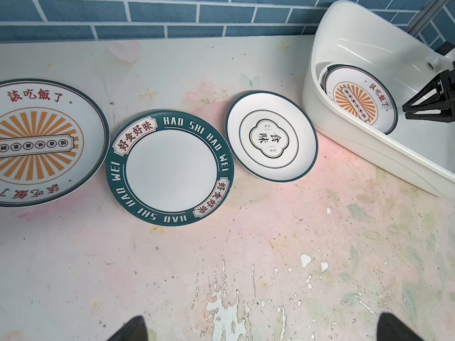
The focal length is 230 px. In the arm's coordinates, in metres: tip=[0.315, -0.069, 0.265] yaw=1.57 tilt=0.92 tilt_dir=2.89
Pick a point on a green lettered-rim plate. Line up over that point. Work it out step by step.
Green lettered-rim plate: pixel (171, 168)
Where the gripper would land: (205, 300)
Error right in the picture ~ -0.069 m
Error up in the picture ~ 0.174 m
Picture right, in the arm's axes = (cos(yaw), sin(yaw)) = (cos(1.57), sin(1.57)) = (0.001, 1.000)
Picture up, in the arm's axes = (-sin(yaw), cos(yaw)) = (-1.000, 0.001)
Move = error right * picture right + error up * picture up = -0.069 * (0.001, 1.000) + 0.174 * (-1.000, 0.001) = (-0.174, -0.069) m
Goal = tip + move = (0.315, -0.069) + (-0.174, -0.069) = (0.141, -0.138) m
Distance to move = sqrt((-0.174)**2 + (-0.069)**2) = 0.187 m
Lined up before the move (within 0.02 m)? 0.187 >= 0.02, so no
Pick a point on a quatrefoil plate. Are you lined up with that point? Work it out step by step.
Quatrefoil plate: pixel (270, 135)
Where the gripper would land: (205, 300)
Error right in the picture ~ 0.096 m
Error up in the picture ~ 0.262 m
Picture right, in the arm's axes = (cos(yaw), sin(yaw)) = (cos(1.57), sin(1.57)) = (0.001, 1.000)
Picture up, in the arm's axes = (-sin(yaw), cos(yaw)) = (-1.000, 0.001)
Move = error right * picture right + error up * picture up = 0.096 * (0.001, 1.000) + 0.262 * (-1.000, 0.001) = (-0.262, 0.096) m
Goal = tip + move = (0.315, -0.069) + (-0.262, 0.096) = (0.053, 0.027) m
Distance to move = sqrt((-0.262)**2 + 0.096**2) = 0.279 m
Lined up (within 0.02 m)? 0.279 >= 0.02, so no
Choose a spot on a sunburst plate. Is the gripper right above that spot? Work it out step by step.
Sunburst plate: pixel (21, 142)
Where the gripper would land: (205, 300)
Error right in the picture ~ -0.259 m
Error up in the picture ~ 0.183 m
Picture right, in the arm's axes = (cos(yaw), sin(yaw)) = (cos(1.57), sin(1.57)) = (0.001, 1.000)
Picture up, in the arm's axes = (-sin(yaw), cos(yaw)) = (-1.000, 0.001)
Move = error right * picture right + error up * picture up = -0.259 * (0.001, 1.000) + 0.183 * (-1.000, 0.001) = (-0.183, -0.259) m
Goal = tip + move = (0.315, -0.069) + (-0.183, -0.259) = (0.132, -0.328) m
Distance to move = sqrt((-0.183)**2 + (-0.259)**2) = 0.317 m
Lined up (within 0.02 m)? 0.317 >= 0.02, so no
